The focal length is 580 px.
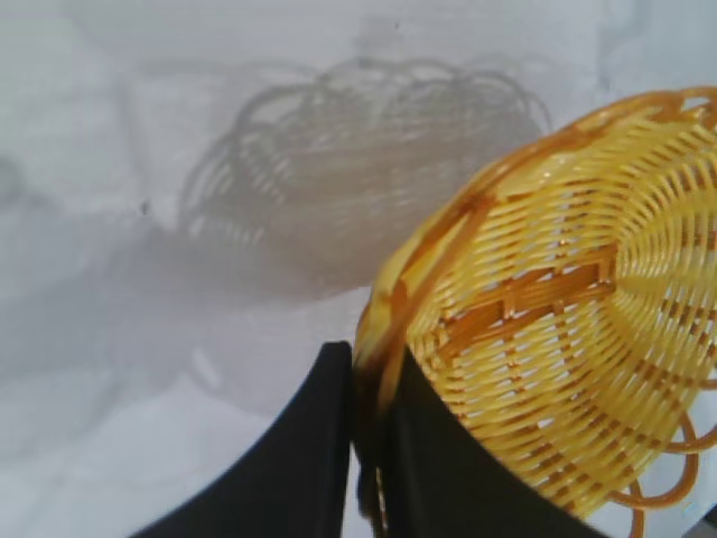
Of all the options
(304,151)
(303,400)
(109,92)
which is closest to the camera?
(303,400)

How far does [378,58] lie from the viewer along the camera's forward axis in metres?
0.20

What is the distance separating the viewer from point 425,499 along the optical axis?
0.224 ft

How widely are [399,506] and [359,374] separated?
1.52 inches

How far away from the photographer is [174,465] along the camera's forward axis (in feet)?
0.65

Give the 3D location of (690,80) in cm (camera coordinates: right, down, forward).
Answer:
(17.1, -9.2, 30.7)

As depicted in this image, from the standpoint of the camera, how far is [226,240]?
0.632 feet

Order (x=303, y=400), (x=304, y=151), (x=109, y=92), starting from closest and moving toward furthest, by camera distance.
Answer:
(x=303, y=400) < (x=109, y=92) < (x=304, y=151)

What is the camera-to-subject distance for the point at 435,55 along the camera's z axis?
0.22 metres

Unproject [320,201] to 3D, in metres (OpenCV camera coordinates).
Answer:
(-0.016, -0.019, 0.207)

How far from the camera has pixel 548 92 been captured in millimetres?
256

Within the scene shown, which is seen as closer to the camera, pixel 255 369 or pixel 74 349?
pixel 74 349

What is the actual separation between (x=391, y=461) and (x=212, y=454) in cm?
14.5

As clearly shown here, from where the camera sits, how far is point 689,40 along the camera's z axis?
302mm

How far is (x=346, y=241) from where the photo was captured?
0.711ft

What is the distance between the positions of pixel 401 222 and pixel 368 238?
16 mm

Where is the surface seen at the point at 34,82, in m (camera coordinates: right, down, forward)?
(-0.088, -0.046, 0.156)

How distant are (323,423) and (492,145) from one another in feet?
0.60

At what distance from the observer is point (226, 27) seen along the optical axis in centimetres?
18.1

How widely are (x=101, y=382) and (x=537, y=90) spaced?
0.671 feet

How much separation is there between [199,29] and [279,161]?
47 millimetres

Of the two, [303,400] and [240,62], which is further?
[240,62]

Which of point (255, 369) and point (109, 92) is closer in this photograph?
point (109, 92)
